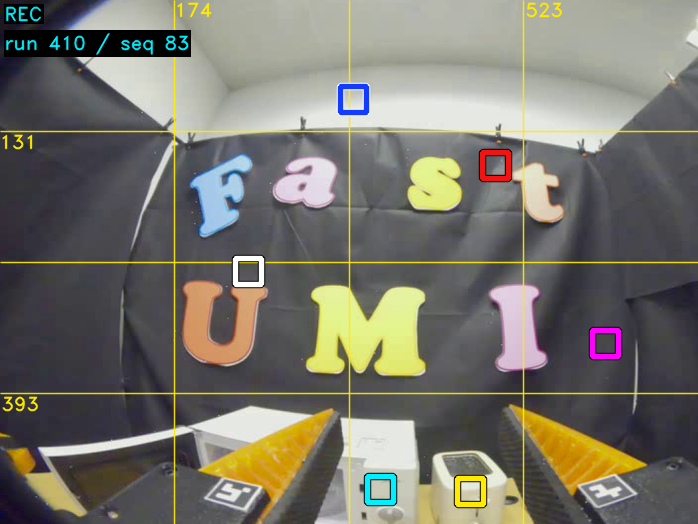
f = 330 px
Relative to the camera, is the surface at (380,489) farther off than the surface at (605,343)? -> No
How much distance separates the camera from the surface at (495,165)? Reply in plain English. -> Approximately 111.6 cm.
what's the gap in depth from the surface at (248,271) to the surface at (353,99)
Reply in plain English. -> 80.6 cm.
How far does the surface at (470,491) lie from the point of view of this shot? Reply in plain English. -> Depth: 38.9 cm.
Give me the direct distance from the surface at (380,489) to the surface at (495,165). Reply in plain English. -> 124.4 cm or so.
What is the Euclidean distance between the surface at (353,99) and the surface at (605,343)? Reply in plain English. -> My estimate is 204.6 cm.
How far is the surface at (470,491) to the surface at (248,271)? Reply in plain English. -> Best guess: 95.1 cm.
